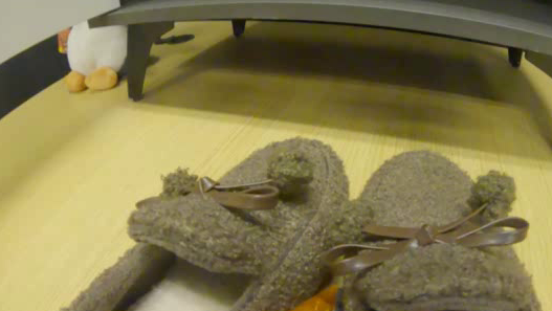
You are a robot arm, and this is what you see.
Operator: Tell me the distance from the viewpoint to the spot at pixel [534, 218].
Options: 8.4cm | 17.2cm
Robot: 17.2cm
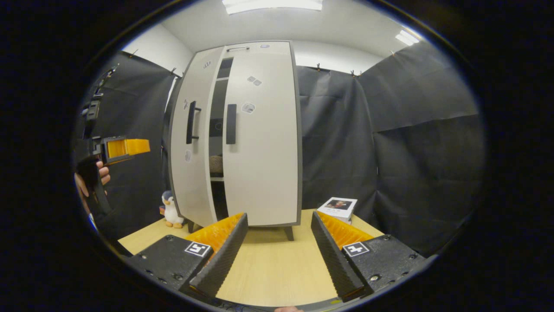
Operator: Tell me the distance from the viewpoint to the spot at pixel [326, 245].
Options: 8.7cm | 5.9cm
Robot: 8.7cm
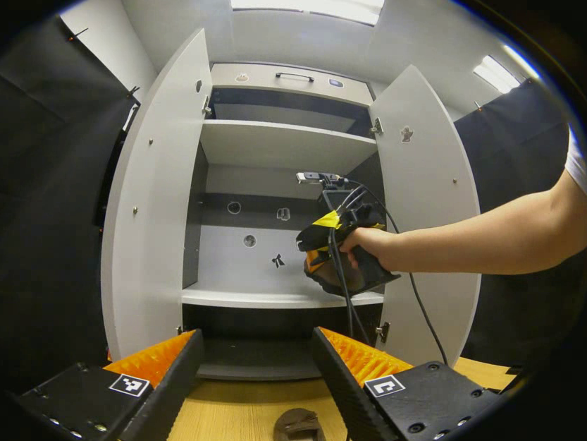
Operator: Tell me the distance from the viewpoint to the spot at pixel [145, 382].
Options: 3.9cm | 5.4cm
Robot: 5.4cm
